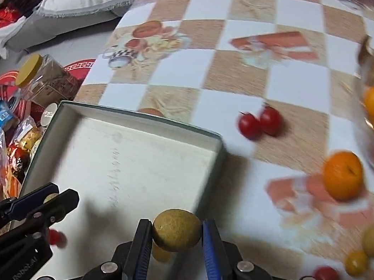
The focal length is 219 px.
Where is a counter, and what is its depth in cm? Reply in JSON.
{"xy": [217, 71], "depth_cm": 21.5}
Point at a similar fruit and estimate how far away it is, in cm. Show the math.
Location: (176, 230)
Opposite edges: (177, 208), (177, 252)
Apparent size = 252 - 208 = 44 px
True size ~ 2.4 cm
Depth = focal length * true size / apparent size = 219 * 2.4 / 44 = 11.9 cm
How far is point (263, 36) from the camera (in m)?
0.209
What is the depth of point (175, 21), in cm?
26.4
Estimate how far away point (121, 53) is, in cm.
28.1
